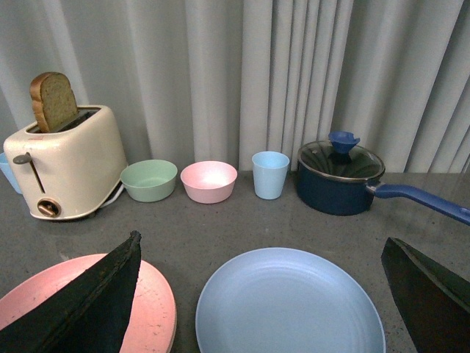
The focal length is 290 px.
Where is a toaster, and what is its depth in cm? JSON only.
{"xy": [67, 168], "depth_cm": 48.3}
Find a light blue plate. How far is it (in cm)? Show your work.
Pixel: (275, 299)
Opposite edges: (199, 300), (370, 300)
Size in pixels = 370 - 199 = 171 px
Actual size ≈ 22.1 cm
Depth = focal length * actual size / size in pixels = 290 * 22.1 / 171 = 37.5 cm
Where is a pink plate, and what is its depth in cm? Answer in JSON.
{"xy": [152, 323], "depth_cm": 35.7}
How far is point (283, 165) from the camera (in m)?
0.617
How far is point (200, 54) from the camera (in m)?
0.560
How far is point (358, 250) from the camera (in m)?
0.491
